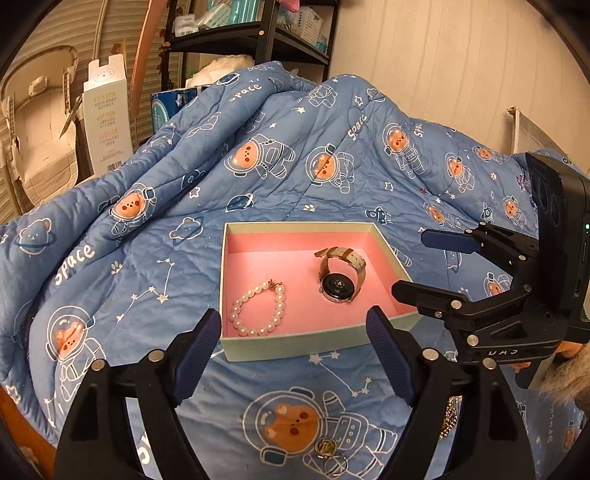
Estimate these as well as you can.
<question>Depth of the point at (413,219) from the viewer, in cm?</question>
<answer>42.6cm</answer>
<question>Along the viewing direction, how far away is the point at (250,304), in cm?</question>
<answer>23.7cm</answer>
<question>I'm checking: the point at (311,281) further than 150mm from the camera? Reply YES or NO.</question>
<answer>YES</answer>
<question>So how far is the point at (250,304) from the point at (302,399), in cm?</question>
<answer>11.5cm</answer>
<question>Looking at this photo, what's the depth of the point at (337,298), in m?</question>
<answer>0.252m</answer>
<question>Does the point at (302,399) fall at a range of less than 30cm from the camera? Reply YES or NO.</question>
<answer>YES</answer>
